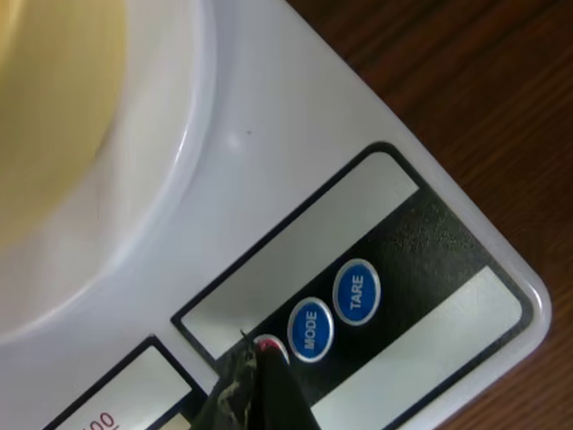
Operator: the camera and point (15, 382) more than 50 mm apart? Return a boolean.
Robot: true
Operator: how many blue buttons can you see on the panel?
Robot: there are two blue buttons.
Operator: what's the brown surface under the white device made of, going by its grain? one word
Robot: wood
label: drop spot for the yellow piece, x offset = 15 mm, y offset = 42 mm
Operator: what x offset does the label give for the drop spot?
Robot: the x offset is 15 mm.
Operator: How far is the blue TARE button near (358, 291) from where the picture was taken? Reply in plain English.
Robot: The distance between the lens and the blue TARE button near (358, 291) is 104 mm.
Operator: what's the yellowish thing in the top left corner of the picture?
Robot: a pale yellow round object, partly cut off
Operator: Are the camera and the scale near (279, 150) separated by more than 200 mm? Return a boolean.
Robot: false
